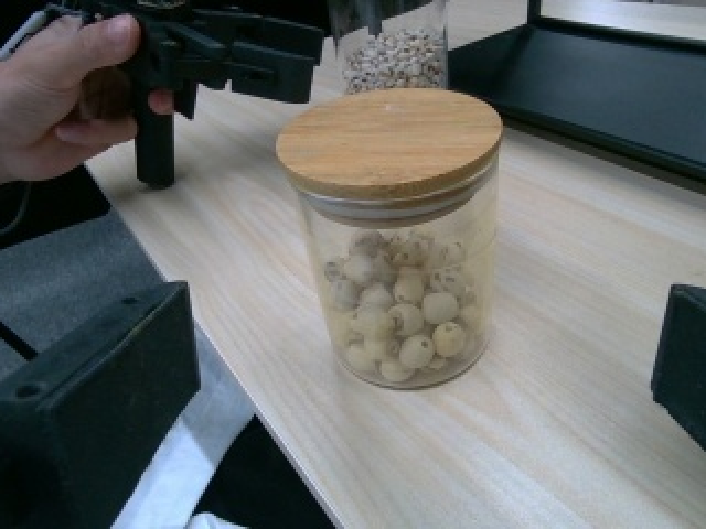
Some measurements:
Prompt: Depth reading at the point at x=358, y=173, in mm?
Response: Depth: 136 mm.

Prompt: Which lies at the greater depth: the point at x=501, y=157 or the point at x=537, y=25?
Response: I think the point at x=537, y=25.

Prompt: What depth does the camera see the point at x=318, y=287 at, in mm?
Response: The point at x=318, y=287 sits about 175 mm away.

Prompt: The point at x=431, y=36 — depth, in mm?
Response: I'd estimate 359 mm.

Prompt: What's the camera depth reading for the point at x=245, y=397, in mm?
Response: Close to 189 mm.

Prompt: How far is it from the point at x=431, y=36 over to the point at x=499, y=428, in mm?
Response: Straight line: 303 mm.

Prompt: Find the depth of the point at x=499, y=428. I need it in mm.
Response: It's 160 mm away.

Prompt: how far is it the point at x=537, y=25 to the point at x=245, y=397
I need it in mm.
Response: 495 mm or so.

